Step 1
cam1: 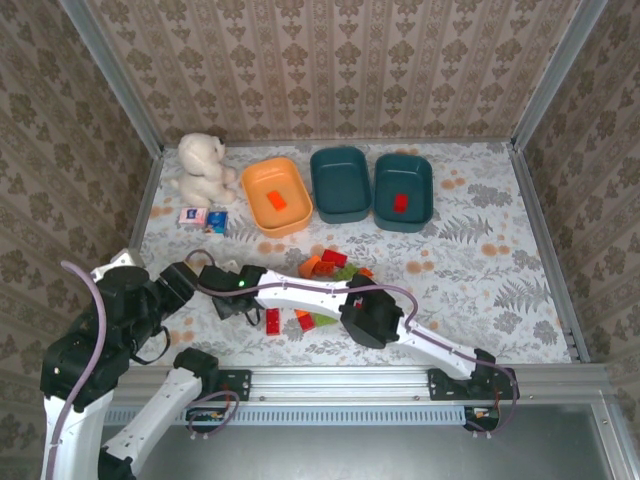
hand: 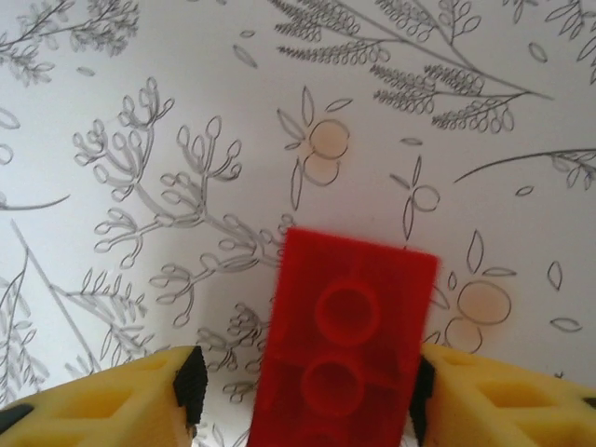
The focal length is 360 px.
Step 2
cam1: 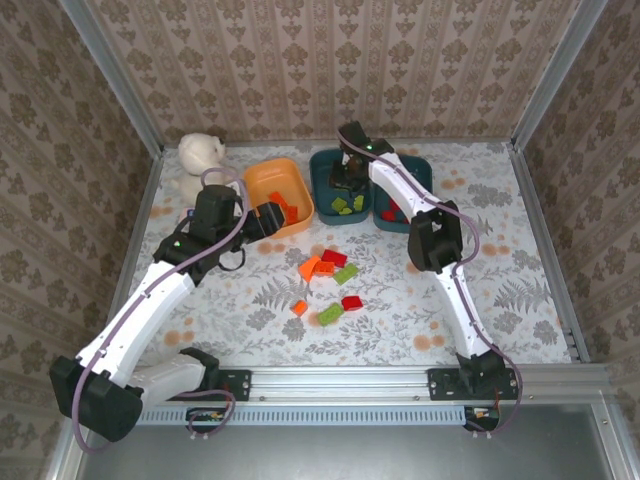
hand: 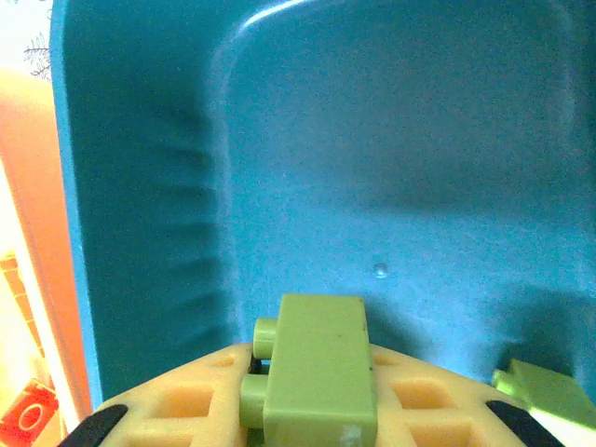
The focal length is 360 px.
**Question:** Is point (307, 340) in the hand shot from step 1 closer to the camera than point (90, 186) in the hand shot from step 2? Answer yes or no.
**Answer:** yes

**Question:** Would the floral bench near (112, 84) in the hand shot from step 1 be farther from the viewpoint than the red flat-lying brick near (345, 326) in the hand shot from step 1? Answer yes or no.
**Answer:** yes

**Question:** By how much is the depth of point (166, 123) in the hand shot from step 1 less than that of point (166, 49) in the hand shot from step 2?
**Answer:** 29 mm

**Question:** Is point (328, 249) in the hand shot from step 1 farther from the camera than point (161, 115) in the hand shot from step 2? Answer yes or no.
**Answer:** no

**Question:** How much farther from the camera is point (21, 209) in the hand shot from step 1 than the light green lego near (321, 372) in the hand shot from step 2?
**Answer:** 47 mm

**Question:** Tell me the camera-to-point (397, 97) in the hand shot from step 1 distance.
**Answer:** 94 mm

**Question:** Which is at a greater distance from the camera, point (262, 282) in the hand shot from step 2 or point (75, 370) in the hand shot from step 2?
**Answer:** point (262, 282) in the hand shot from step 2

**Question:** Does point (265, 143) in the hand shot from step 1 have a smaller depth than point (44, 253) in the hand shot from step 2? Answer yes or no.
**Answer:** yes

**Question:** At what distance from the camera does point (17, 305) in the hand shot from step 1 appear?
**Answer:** 115 mm

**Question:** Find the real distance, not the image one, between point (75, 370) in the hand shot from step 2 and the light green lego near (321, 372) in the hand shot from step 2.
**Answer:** 104 mm

